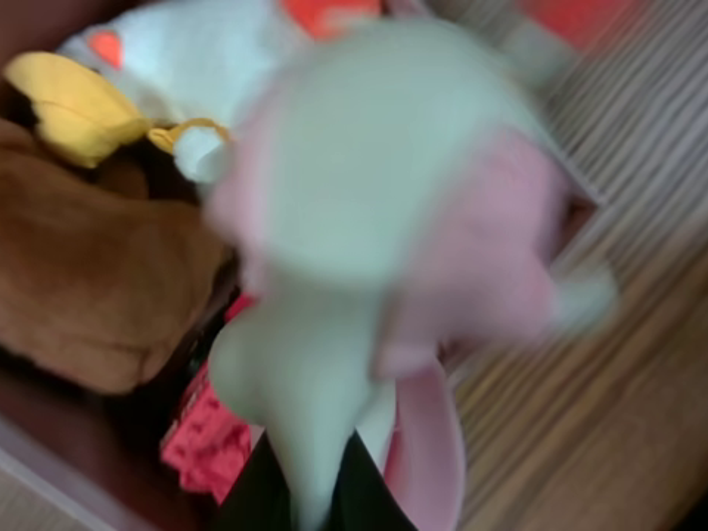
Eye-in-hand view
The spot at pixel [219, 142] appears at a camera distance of 0.163 m.
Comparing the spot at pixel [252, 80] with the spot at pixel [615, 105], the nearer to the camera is the spot at pixel [252, 80].
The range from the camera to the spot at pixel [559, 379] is 0.275 m.
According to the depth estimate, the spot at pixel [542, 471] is 0.281 m from the camera.
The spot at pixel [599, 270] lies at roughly 0.270 m from the camera.
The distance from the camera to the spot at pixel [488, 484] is 0.276 m.
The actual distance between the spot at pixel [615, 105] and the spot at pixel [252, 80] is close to 0.199 m.
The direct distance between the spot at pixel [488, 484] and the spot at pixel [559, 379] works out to 0.071 m.
